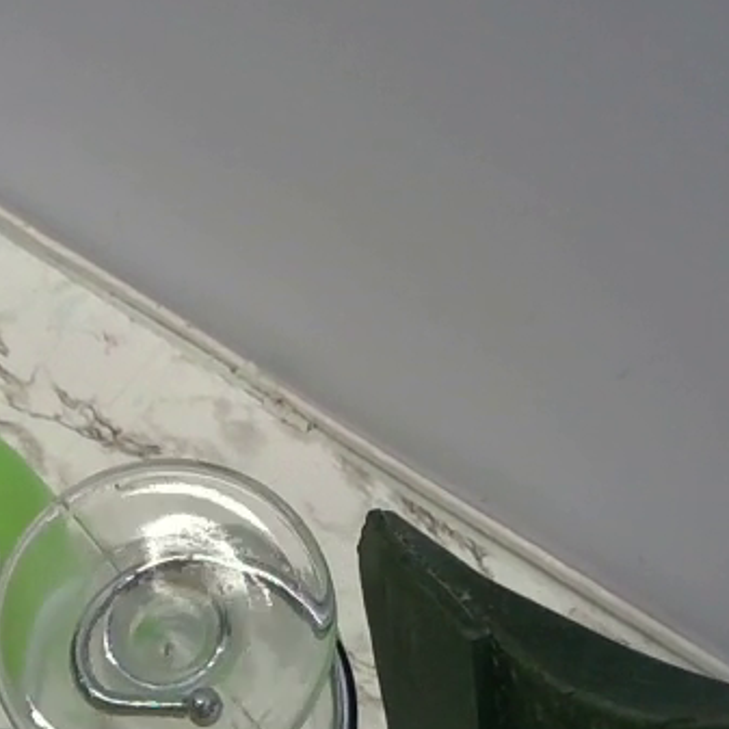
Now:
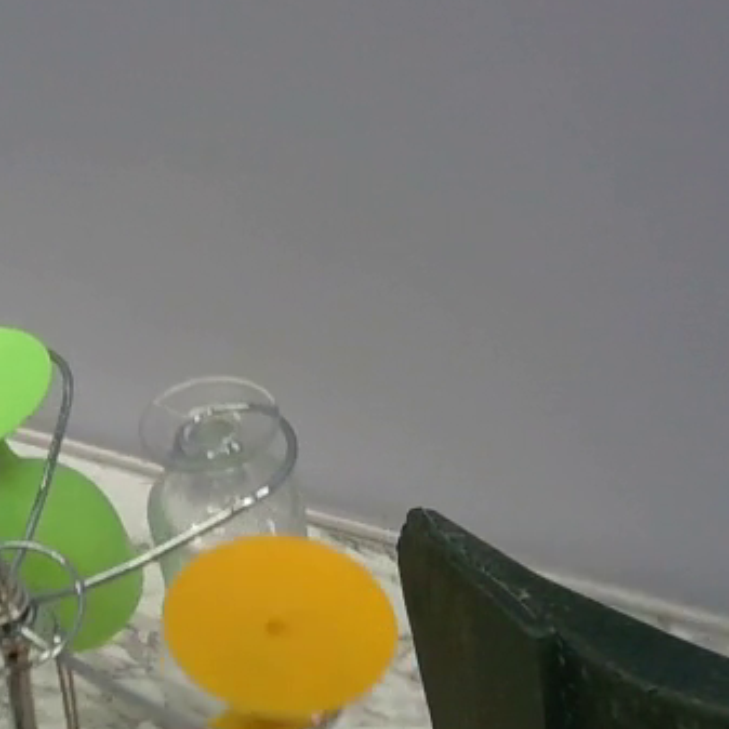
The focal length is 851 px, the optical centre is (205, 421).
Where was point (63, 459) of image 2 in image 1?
[84, 295]
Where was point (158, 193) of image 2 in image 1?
out of view
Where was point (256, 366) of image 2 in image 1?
[366, 262]
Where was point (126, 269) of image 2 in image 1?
[203, 62]
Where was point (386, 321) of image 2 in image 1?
[598, 265]
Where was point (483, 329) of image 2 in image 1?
out of view
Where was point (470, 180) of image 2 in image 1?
out of view
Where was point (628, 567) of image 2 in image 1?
out of view
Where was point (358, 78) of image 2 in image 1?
out of view
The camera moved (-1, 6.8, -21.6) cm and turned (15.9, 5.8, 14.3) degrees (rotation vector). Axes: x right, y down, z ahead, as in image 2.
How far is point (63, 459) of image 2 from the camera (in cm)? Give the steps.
Same point in image 1: (84, 295)
Lens distortion: small
Corrected for the turn = (84, 295) rotated by (-15.9, -5.8, -14.3) degrees = (-4, 576)
Parallax in y = 576 − 459 = 117 px
Pixels from centre = 576 − 421 = 155 px
Depth = (focal length × move down − pixels from centre × move ahead) ÷ parallax = (851 × 6.8 − 155 × (-21.6)) ÷ 117 = (5786.8 − (-3348)) ÷ 117 = 9134.8 ÷ 117 = 78.1 cm
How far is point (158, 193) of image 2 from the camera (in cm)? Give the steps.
Same point in image 1: out of view, so can't triangulate
Estimated depth ≈ 55.7 cm
